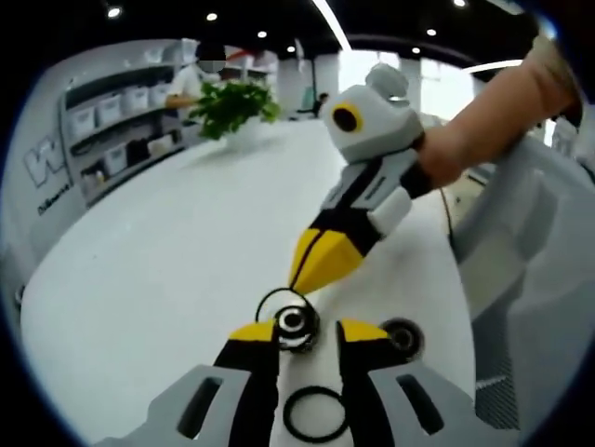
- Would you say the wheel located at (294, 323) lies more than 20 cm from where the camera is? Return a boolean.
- False
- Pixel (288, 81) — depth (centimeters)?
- 362.8 cm.
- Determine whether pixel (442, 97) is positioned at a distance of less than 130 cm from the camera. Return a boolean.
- False
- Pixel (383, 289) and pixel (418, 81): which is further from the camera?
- Pixel (418, 81).
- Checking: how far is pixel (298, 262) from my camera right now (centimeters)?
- 13.8 cm.
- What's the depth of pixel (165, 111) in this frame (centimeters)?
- 171.0 cm.
